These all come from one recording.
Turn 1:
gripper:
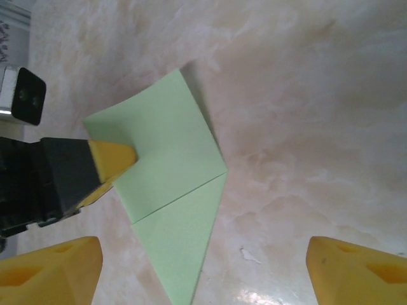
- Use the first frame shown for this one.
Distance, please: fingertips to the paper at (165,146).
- The gap is 13.7 cm.
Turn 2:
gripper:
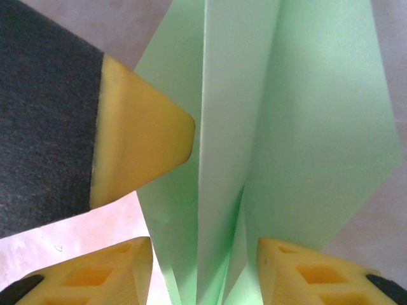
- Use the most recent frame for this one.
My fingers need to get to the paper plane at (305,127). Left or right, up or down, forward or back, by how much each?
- Shift 3.9 cm to the right, 4.0 cm up and 2.3 cm forward.
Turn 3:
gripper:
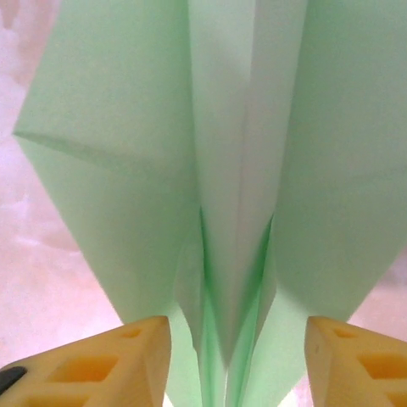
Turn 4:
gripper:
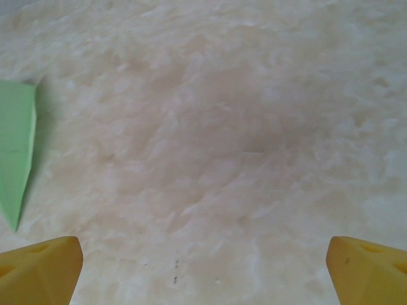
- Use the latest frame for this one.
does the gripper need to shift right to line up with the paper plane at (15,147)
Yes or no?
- no
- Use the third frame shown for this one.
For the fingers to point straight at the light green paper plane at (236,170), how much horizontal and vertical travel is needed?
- Jog 0.0 cm to the left and 3.9 cm up.
